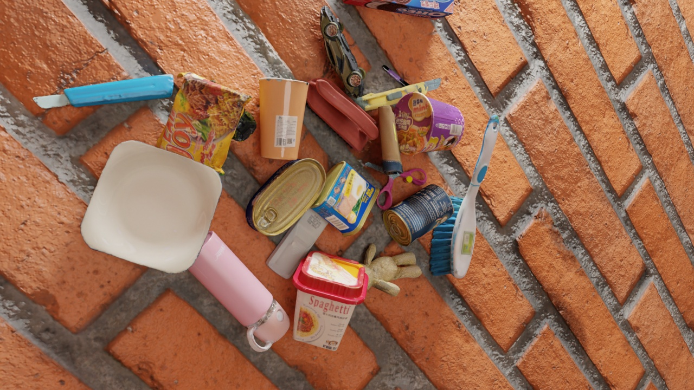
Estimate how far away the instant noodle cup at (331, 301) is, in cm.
80.6
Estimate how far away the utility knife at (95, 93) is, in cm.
69.4
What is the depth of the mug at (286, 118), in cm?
78.6
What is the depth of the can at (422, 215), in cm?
91.5
